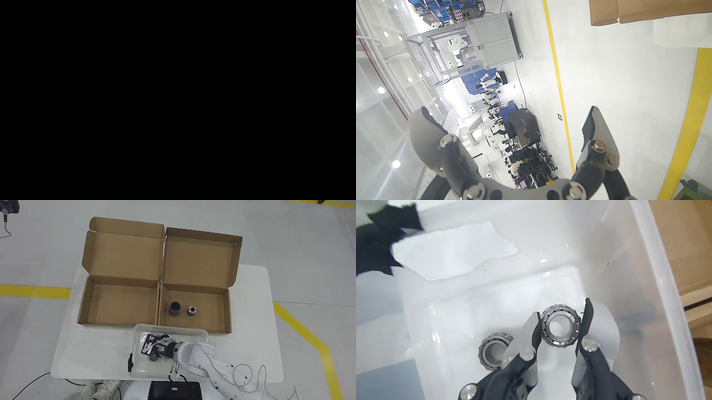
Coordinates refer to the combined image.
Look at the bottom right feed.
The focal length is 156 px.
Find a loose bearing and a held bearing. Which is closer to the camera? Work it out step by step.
Loose bearing: at (494, 343), depth ≈ 15.1 cm
Held bearing: at (560, 340), depth ≈ 12.3 cm
Depths: 12.3 < 15.1
Answer: held bearing
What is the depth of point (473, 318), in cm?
16.6
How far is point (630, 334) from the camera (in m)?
0.113
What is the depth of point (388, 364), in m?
0.159
